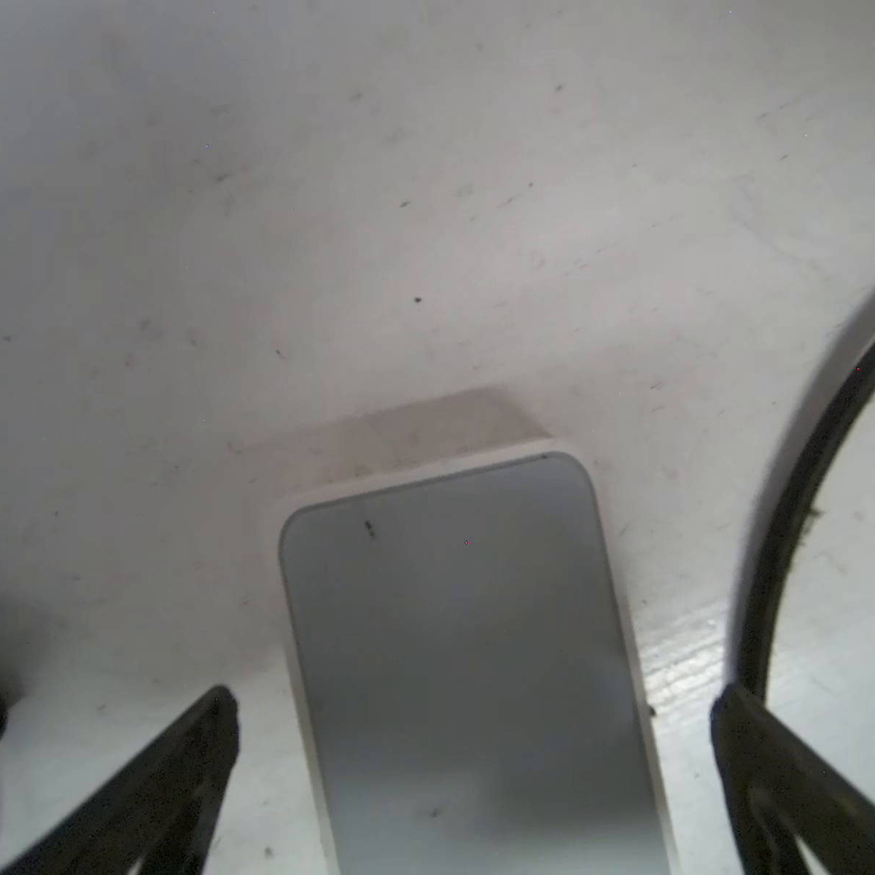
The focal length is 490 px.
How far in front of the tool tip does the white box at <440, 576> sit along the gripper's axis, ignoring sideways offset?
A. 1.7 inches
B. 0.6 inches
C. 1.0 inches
B. 0.6 inches
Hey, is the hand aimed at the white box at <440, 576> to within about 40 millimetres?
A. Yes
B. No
A. Yes
